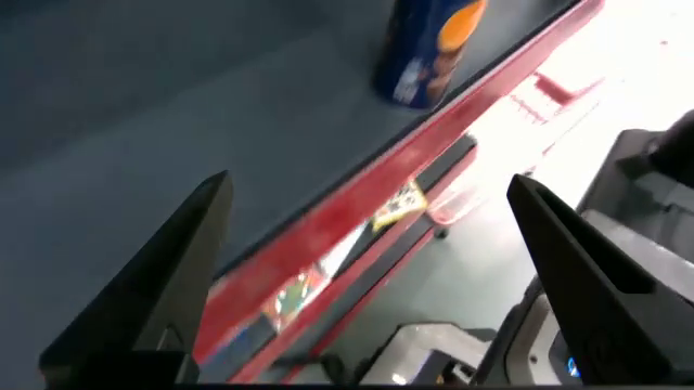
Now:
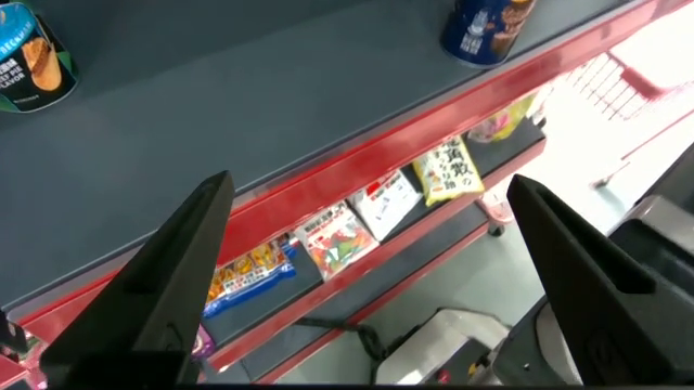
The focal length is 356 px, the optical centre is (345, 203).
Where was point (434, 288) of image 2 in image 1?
[389, 304]
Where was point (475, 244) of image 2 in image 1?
[422, 250]
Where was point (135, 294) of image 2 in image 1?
on the gripper
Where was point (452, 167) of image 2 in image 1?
hidden
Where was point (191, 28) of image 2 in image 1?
[71, 102]
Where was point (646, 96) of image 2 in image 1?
[560, 101]
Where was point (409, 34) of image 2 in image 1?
[336, 84]
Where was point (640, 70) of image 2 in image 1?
[552, 77]
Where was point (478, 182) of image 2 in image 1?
[421, 198]
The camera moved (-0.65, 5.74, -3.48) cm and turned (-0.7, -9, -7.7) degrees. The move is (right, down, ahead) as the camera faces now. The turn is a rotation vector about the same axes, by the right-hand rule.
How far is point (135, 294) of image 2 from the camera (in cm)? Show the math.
Match in image 1: it moves with the camera, so can't triangulate
Estimated depth ≈ 7.7 cm
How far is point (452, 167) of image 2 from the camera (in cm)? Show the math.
Match in image 1: hidden, so can't triangulate
Estimated depth ≈ 74.4 cm
